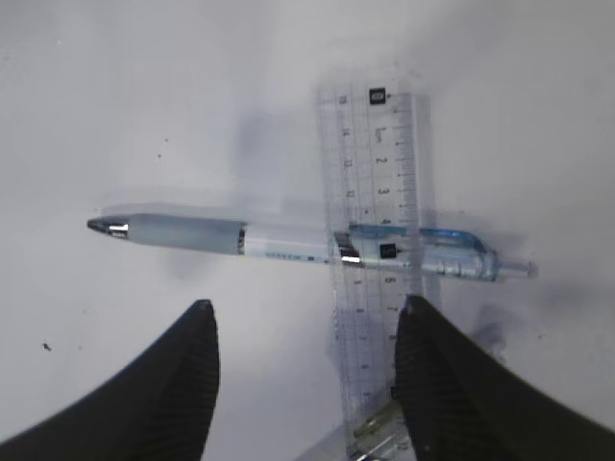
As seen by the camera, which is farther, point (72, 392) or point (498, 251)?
point (72, 392)

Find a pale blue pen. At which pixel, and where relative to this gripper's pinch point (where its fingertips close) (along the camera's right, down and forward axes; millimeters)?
(288, 239), offset (-6, -16, 40)

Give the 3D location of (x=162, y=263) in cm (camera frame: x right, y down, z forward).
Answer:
(-5.4, 1.9, 17.5)

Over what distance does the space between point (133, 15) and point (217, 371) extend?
121 mm

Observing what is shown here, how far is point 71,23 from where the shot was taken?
16.4 centimetres

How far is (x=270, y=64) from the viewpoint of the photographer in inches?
6.29

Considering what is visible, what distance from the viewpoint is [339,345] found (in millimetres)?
173

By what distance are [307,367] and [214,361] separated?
0.237 ft

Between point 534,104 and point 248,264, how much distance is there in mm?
111

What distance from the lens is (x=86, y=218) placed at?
175 mm

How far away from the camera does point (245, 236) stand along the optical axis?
0.16 metres

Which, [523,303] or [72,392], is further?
[72,392]

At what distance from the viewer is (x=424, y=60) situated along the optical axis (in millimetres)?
155

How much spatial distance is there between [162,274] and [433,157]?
0.11m

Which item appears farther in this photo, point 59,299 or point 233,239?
point 59,299

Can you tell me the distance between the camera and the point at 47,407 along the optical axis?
18.9cm

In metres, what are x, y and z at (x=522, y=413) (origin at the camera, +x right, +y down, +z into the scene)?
(0.032, 0.030, 0.071)

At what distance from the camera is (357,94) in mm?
158
